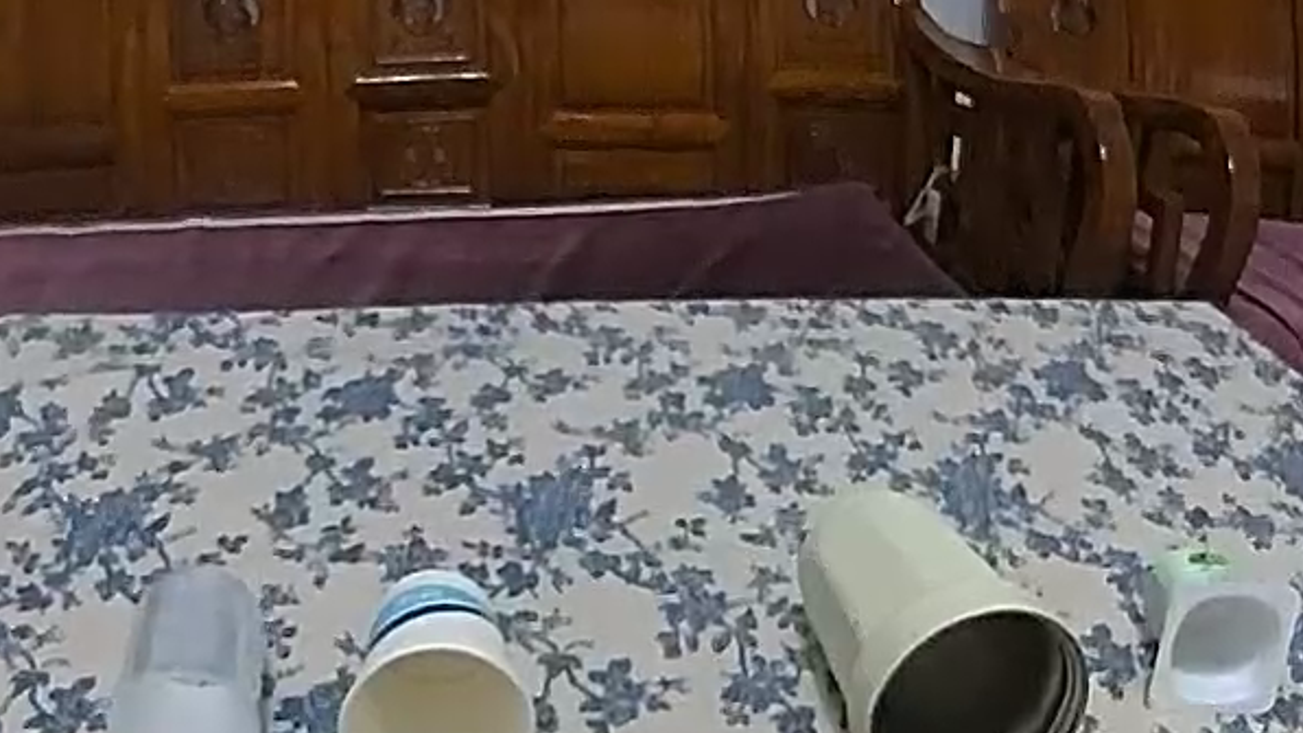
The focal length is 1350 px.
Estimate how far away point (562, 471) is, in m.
0.737
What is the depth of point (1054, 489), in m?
0.714
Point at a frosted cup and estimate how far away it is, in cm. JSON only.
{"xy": [193, 672], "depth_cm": 49.3}
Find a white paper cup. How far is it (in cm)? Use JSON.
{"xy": [436, 690], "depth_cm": 48.7}
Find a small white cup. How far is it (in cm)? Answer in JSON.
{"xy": [1223, 631], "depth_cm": 52.7}
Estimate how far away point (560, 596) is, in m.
0.627
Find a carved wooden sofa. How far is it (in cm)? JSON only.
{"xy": [298, 14], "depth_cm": 151.2}
